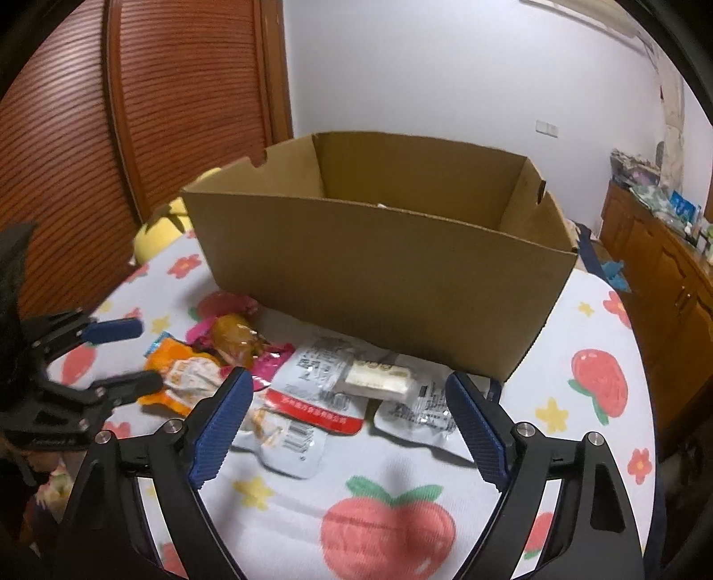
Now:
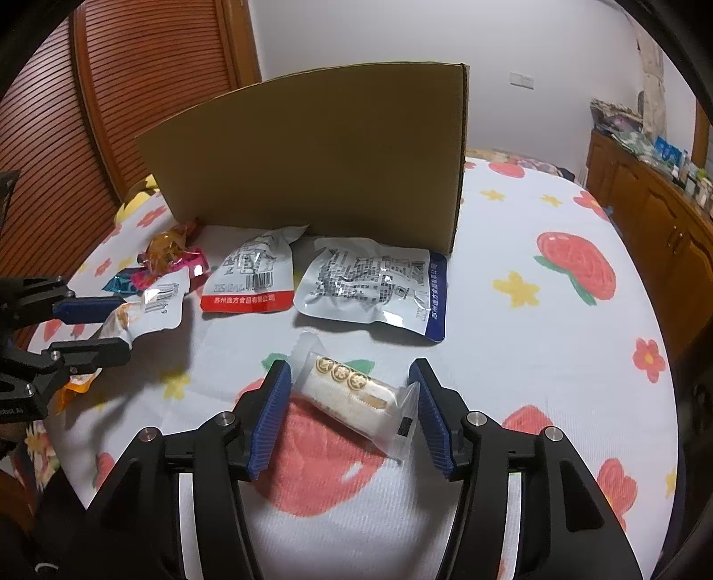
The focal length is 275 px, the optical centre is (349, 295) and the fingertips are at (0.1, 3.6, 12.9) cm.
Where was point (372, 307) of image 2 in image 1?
[438, 432]
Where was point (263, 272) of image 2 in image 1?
[340, 393]
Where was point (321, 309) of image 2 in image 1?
[396, 428]
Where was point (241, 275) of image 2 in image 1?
[318, 386]
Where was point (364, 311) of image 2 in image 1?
[431, 435]
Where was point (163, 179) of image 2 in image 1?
[211, 244]
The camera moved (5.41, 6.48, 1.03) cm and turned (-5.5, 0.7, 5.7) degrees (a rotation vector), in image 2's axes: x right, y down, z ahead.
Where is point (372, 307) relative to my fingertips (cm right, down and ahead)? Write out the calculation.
Same point in image 1: (438, 432)
Lens distortion: too large to triangulate
Depth by eye ≈ 14.1 cm
Right of the camera = (x − centre x) × depth / focal length = (372 − 349) × 14.1 / 275 = 1.2 cm
Down from the camera = (y − centre y) × depth / focal length = (307 − 295) × 14.1 / 275 = 0.6 cm
From the fingertips = (right, down, depth) − fingertips = (1.2, 0.6, 14.1) − (0.1, 3.6, 12.9) = (1.1, -3.0, 1.2) cm
Would closing now pinch that exact spot? no
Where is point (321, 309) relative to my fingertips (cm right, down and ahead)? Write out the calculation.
Same point in image 1: (396, 428)
Lens distortion: too large to triangulate
Depth by eye ≈ 14.7 cm
Right of the camera = (x − centre x) × depth / focal length = (321 − 349) × 14.7 / 275 = -1.5 cm
Down from the camera = (y − centre y) × depth / focal length = (309 − 295) × 14.7 / 275 = 0.7 cm
From the fingertips = (right, down, depth) − fingertips = (-1.5, 0.7, 14.7) − (0.1, 3.6, 12.9) = (-1.6, -2.9, 1.8) cm
Would closing now pinch that exact spot? no
